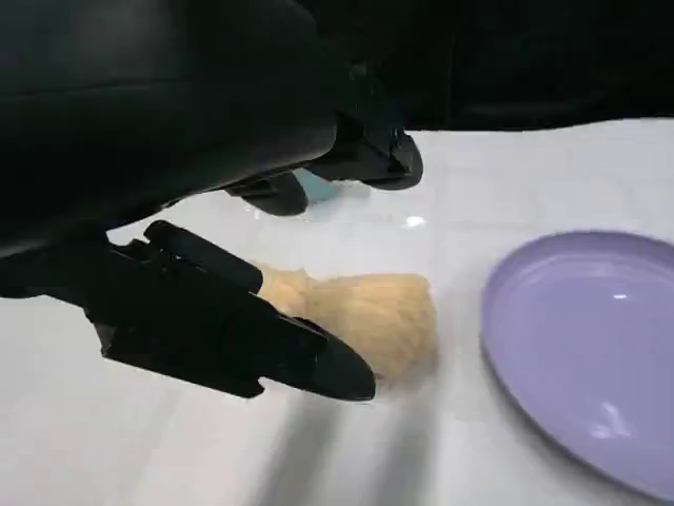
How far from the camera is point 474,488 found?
227 millimetres

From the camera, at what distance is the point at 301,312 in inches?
10.87

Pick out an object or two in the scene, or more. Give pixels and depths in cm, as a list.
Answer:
- towel (368, 316): 25.6 cm
- plate (579, 338): 28.1 cm

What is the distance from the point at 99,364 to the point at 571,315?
0.354m

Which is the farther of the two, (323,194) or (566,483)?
(323,194)

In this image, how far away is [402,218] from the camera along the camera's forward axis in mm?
402

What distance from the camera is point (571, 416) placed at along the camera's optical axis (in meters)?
0.244

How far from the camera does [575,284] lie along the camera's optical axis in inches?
12.22

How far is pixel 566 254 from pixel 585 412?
0.127 meters

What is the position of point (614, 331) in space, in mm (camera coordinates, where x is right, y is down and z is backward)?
(186, 53, -281)

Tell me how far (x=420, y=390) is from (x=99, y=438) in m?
0.217

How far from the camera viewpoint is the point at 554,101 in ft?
2.322

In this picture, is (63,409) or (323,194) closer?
(63,409)

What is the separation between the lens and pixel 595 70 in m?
0.666

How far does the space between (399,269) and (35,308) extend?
32.9 cm

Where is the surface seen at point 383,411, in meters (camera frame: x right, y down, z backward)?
(0.026, 0.101, -0.265)

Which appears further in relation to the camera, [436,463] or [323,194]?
[323,194]

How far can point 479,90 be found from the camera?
28.58 inches
